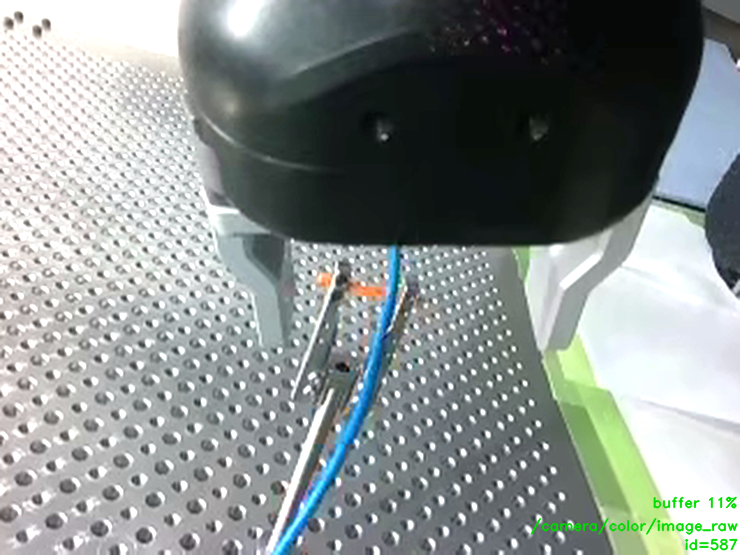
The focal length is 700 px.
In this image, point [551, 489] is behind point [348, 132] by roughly 34.4 cm.
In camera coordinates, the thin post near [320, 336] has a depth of 25.7 cm.
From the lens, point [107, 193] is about 54.9 cm away.
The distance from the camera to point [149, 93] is 72.6 cm.
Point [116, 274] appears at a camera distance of 47.1 cm.
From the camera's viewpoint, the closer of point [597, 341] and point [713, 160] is point [597, 341].
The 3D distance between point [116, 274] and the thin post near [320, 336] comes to 26.3 cm.
